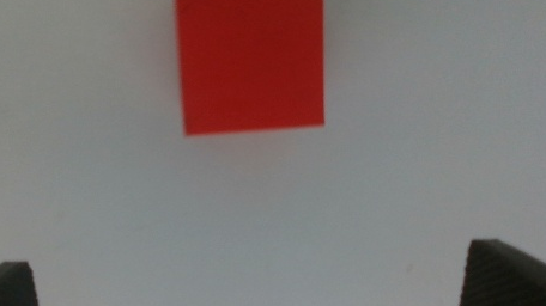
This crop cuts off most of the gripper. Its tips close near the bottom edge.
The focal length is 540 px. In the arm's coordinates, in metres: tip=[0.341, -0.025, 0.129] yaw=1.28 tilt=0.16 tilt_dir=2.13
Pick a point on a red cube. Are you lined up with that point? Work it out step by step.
Red cube: at (249, 54)
Going straight down, the gripper lands at: (206, 163)
Offset right in the picture ≈ 0.014 m
Offset up in the picture ≈ 0.049 m
Picture right, in the arm's axes = (cos(yaw), sin(yaw)) = (cos(1.28), sin(1.28)) = (0.287, 0.958)
Picture up, in the arm's axes = (-sin(yaw), cos(yaw)) = (-0.958, 0.287)
Move = offset right × picture right + offset up × picture up = 0.014 × (0.287, 0.958) + 0.049 × (-0.958, 0.287) = (-0.043, 0.027) m
New position = tip + move = (0.341, -0.025) + (-0.043, 0.027) = (0.298, 0.002) m
Distance to move = √((-0.043)² + 0.027²) = 0.051 m
Lined up (within 0.02 m)? 0.051 ≥ 0.02, so no
